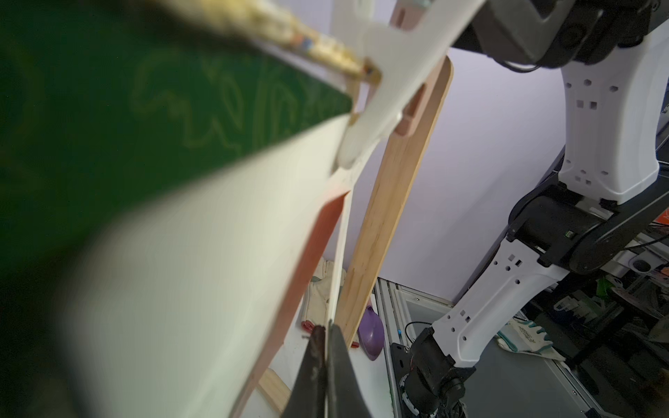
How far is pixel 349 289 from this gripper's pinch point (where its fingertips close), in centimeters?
15.5

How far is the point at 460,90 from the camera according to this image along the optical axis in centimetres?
52.6

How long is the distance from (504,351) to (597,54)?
0.790 meters

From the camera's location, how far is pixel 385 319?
603mm

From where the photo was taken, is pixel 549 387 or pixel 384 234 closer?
pixel 384 234

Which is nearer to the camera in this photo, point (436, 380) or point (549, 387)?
point (436, 380)

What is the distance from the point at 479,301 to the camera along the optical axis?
0.334 meters

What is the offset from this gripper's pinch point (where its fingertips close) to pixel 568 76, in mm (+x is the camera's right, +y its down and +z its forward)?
(217, -160, 117)

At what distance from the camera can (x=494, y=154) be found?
1.883 feet

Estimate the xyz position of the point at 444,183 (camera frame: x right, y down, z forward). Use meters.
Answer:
(0.300, -0.054, 0.610)

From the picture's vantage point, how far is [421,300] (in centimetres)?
71.2

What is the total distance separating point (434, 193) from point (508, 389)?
45.8 centimetres

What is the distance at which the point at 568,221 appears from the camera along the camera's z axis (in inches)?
10.69

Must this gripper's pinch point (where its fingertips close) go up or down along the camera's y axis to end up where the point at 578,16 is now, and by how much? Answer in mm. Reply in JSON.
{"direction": "up", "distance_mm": 121}

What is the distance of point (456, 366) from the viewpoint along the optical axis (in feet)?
1.140

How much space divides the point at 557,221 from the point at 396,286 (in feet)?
1.680

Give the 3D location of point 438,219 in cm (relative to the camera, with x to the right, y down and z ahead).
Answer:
(30.4, 3.8, 65.0)

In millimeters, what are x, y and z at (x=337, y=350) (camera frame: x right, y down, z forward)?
(3, 44, 76)

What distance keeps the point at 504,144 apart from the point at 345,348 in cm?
66.6

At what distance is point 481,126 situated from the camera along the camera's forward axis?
0.552 meters

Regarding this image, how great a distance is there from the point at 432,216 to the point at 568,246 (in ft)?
1.266

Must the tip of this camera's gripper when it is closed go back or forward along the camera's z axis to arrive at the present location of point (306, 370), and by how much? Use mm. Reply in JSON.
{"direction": "back", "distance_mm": 27}

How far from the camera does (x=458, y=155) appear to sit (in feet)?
1.904

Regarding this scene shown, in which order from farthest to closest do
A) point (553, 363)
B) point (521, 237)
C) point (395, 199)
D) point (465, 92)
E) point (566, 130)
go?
1. point (553, 363)
2. point (465, 92)
3. point (521, 237)
4. point (566, 130)
5. point (395, 199)

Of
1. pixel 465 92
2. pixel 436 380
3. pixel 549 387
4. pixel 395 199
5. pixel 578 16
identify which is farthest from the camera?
pixel 549 387

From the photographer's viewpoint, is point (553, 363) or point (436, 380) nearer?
point (436, 380)

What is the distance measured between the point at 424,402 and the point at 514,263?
27.6cm
